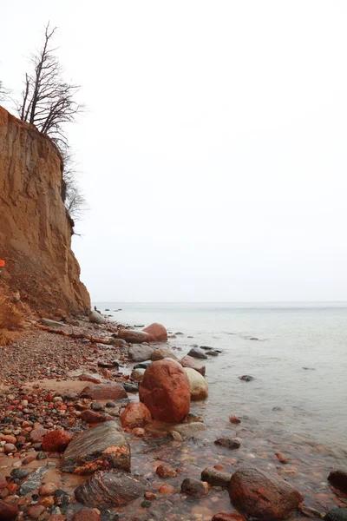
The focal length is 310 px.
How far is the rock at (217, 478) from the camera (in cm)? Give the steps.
Opposite edges: (200, 473), (229, 482)
Actual size: about 29.6 cm
Size in pixels = sqrt((229 - 200)^2 + (482 - 473)^2) = 30 px
Distance from the camera = focal length * actual size / size in pixels = 310 * 29.6 / 30 = 305.9 cm
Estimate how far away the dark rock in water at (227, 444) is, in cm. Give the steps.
Opposite edges: (214, 440), (240, 445)
Actual size: about 34.1 cm
Size in pixels = sqrt((240 - 214)^2 + (445 - 440)^2) = 26 px
Distance from the camera = focal length * actual size / size in pixels = 310 * 34.1 / 26 = 406.6 cm
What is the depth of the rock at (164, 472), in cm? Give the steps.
Opposite edges: (155, 471), (176, 471)
Actual size: about 21.1 cm
Size in pixels = 176 - 155 = 21 px
Distance from the camera = focal length * actual size / size in pixels = 310 * 21.1 / 21 = 311.5 cm
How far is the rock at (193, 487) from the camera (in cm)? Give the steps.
Opposite edges: (180, 484), (208, 491)
Actual size: about 26.7 cm
Size in pixels = sqrt((208 - 180)^2 + (491 - 484)^2) = 29 px
Distance from the camera = focal length * actual size / size in pixels = 310 * 26.7 / 29 = 285.4 cm
